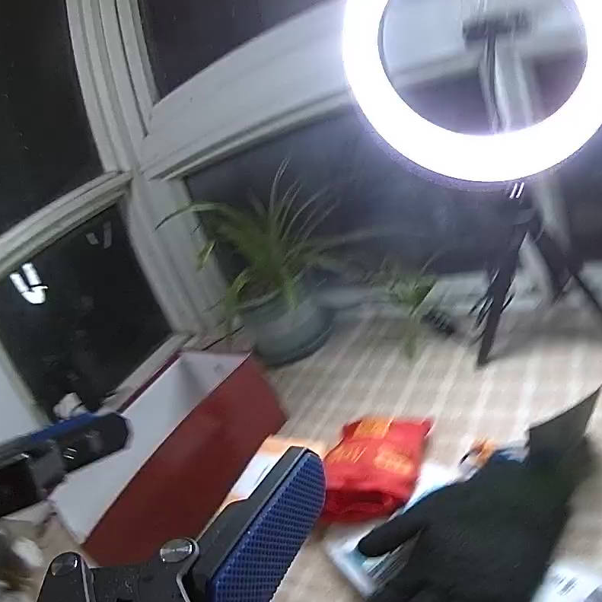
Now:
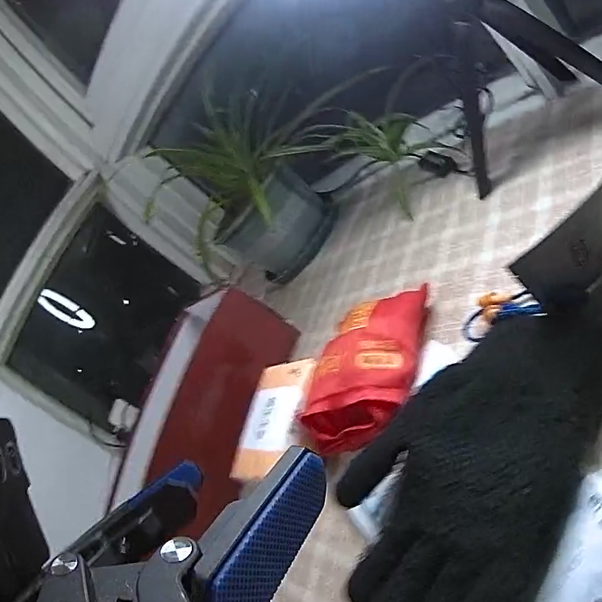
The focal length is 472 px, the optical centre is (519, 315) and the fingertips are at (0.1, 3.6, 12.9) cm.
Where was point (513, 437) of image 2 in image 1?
[507, 533]
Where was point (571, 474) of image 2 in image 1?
[544, 562]
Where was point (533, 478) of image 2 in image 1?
[521, 559]
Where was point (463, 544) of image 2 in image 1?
[466, 593]
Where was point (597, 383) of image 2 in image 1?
[560, 514]
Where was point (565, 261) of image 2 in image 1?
[556, 433]
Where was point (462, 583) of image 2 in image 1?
out of view
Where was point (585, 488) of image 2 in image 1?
[549, 572]
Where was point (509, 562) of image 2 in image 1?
out of view
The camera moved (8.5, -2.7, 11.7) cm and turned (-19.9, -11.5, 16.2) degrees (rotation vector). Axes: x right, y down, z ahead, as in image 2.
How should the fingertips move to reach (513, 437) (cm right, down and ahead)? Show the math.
In image 1: (507, 533)
Lens distortion: large, but it has little effect on this depth
With the camera's turn undone = (507, 533) rotated by (19.9, 11.5, -16.2) degrees = (635, 342)
Disparity in x = 635 - 513 = 122 px
Pixels from centre = 635 - 519 = 116 px
Depth = (focal length · move right - pixels from centre · move ahead) / disparity = (472 · 8.5 - 116 · 11.7) / 122 = (4012 - 1357.2) / 122 = 2654.8 / 122 = 21.8 cm
Right of the camera = (x - centre x) · depth / focal length = (513 - 519) · 21.8 / 472 = -0.3 cm
Down from the camera = (y - centre y) · depth / focal length = (437 - 315) · 21.8 / 472 = 5.6 cm
Offset = (right, down, depth) - fingertips = (-0.3, 5.6, 21.8) - (0.1, 3.6, 12.9) = (-0.4, 2.0, 8.9) cm
Between the fingers? no
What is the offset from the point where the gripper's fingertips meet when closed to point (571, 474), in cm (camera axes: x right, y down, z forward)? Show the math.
In image 1: (544, 562)
Lens distortion: too large to triangulate
Depth ≈ 19.5 cm
Right of the camera ≈ 2.3 cm
Down from the camera ≈ 6.9 cm
Offset = (right, down, depth) - fingertips = (2.3, 6.9, 19.5) - (0.1, 3.6, 12.9) = (2.2, 3.3, 6.6) cm
Between the fingers? no
